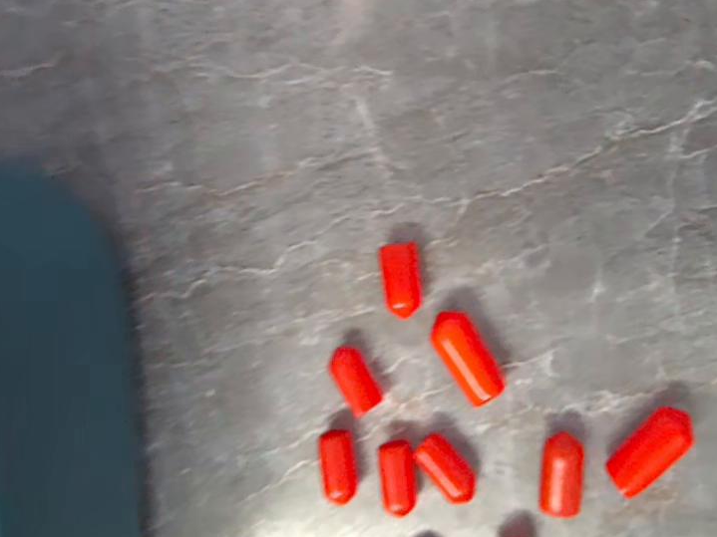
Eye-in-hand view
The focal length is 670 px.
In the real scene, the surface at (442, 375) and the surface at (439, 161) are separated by 2 in, point to point.
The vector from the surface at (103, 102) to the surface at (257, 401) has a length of 4 in.
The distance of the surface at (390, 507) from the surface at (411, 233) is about 3 in.
